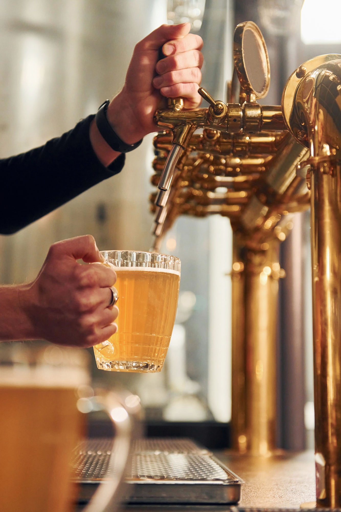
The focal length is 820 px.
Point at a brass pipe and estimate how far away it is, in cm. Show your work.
Pixel: (254, 347)
Opposite edges: (253, 453), (254, 251)
Size in the image = √((254 - 253)² + (453 - 251)²) = 202 px
Real size ≈ 34.4 cm
Depth = focal length × real size / size in the image = 820 × 34.4 / 202 = 139.6 cm
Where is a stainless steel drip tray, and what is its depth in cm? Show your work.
Pixel: (162, 471)
Opposite edges: (74, 459), (241, 482)
Size in the image = √((241 - 74)² + (482 - 459)²) = 169 px
Real size ≈ 20.1 cm
Depth = focal length × real size / size in the image = 820 × 20.1 / 169 = 97.5 cm
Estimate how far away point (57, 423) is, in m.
1.010
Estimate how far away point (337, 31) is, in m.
1.589
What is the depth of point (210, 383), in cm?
162.8
